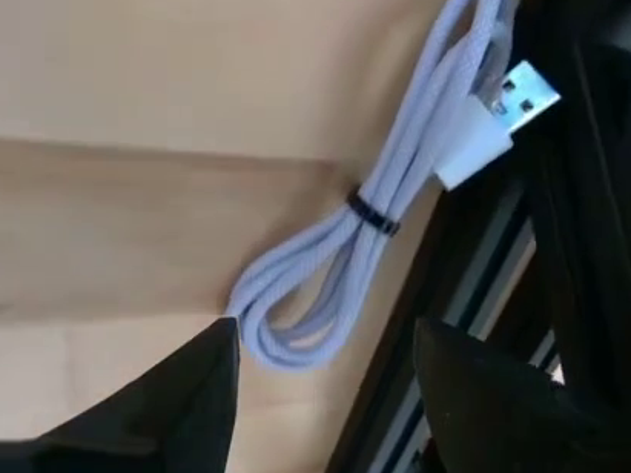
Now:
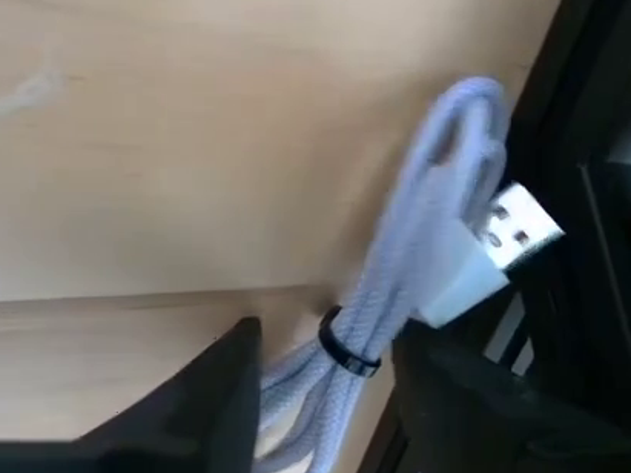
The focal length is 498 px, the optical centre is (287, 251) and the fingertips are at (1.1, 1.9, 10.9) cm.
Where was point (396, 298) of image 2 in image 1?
[418, 159]
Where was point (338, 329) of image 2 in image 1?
[365, 189]
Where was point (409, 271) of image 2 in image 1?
[430, 134]
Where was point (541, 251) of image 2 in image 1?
[541, 114]
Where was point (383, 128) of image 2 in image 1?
[406, 19]
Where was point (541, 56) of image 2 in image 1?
out of view
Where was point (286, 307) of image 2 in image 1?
[314, 188]
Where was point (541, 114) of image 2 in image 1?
[544, 5]
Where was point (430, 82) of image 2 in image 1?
out of view
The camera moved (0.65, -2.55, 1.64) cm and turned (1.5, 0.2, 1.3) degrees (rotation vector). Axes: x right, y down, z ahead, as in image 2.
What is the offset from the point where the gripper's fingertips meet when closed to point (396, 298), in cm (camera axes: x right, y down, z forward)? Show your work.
Same point in image 1: (418, 159)
Lens distortion: small
Corrected for the turn = (418, 159) rotated by (-1.5, -0.2, -1.3) degrees = (414, 170)
Shift in y = 170 - 298 = -128 px
Pixels from centre = 170 - 251 = -81 px
Depth = (focal length * move down - pixels from centre * move ahead) / shift = (498 * (-2.55) - (-81) * 1.64) / (-128) = (-1269.9 - (-132.84)) / (-128) = -1137.06 / (-128) = 8.9 cm
Right of the camera = (x - centre x) * depth / focal length = (396 - 287) * 8.9 / 498 = 1.9 cm
Down from the camera = (y - centre y) * depth / focal length = (298 - 251) * 8.9 / 498 = 0.8 cm
From the fingertips = (right, down, depth) - fingertips = (1.9, 0.8, 8.9) - (1.1, 1.9, 10.9) = (0.8, -1.1, -2.0) cm
Between the fingers? maybe
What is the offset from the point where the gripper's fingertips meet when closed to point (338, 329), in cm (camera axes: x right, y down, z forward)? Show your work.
Same point in image 1: (365, 189)
Lens distortion: small
Corrected for the turn = (365, 189) rotated by (-1.5, -0.2, -1.3) degrees = (362, 201)
Shift in y = 201 - 329 = -128 px
Pixels from centre = 201 - 251 = -50 px
Depth = (focal length * move down - pixels from centre * move ahead) / shift = (498 * (-2.55) - (-50) * 1.64) / (-128) = (-1269.9 - (-82)) / (-128) = -1187.9 / (-128) = 9.3 cm
Right of the camera = (x - centre x) * depth / focal length = (338 - 287) * 9.3 / 498 = 1.0 cm
Down from the camera = (y - centre y) * depth / focal length = (329 - 251) * 9.3 / 498 = 1.5 cm
From the fingertips = (right, down, depth) - fingertips = (1.0, 1.5, 9.3) - (1.1, 1.9, 10.9) = (-0.1, -0.4, -1.6) cm
Between the fingers? yes
